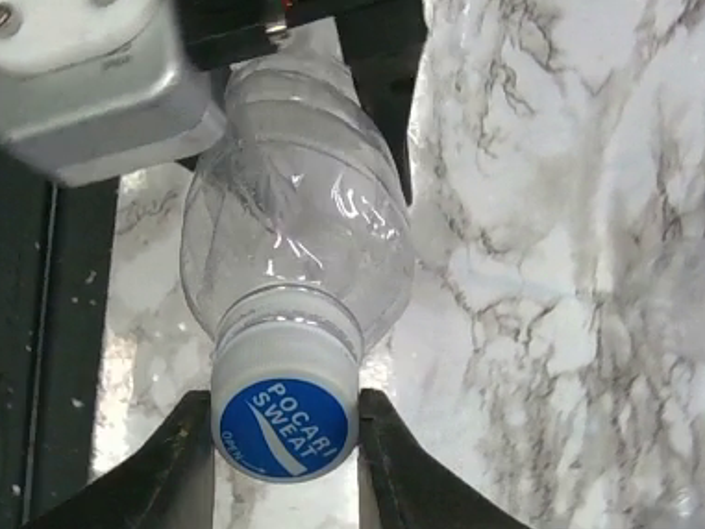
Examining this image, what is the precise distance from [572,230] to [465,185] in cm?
6.5

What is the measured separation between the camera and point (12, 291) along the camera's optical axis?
1.272ft

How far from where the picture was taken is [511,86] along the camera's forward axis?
40.5 centimetres

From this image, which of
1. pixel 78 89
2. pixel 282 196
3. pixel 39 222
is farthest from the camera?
pixel 39 222

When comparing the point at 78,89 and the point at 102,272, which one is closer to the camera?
the point at 78,89

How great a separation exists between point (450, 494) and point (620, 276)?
0.354 m

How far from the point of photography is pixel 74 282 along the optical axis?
1.295 feet

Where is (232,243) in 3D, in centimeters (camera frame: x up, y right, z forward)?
(0.5, -2.7, 16.0)

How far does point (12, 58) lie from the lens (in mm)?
129

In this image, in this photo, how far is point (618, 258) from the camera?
1.358 ft

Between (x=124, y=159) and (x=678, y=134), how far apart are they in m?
0.356

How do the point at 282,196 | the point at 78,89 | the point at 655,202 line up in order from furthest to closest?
the point at 655,202 → the point at 282,196 → the point at 78,89

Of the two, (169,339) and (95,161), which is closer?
(95,161)

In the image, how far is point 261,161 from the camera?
16.9cm

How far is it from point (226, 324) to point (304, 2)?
3.19 inches

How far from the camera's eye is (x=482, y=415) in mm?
411

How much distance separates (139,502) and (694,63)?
414mm

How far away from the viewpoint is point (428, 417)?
40.8 cm

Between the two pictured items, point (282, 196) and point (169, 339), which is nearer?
point (282, 196)

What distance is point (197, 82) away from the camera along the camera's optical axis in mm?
133

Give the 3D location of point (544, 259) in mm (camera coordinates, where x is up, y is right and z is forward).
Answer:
(2, 107, 410)

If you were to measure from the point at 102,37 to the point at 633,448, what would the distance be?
38.6 cm

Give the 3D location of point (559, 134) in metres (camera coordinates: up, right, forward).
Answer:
(0.071, 0.113, 0.408)
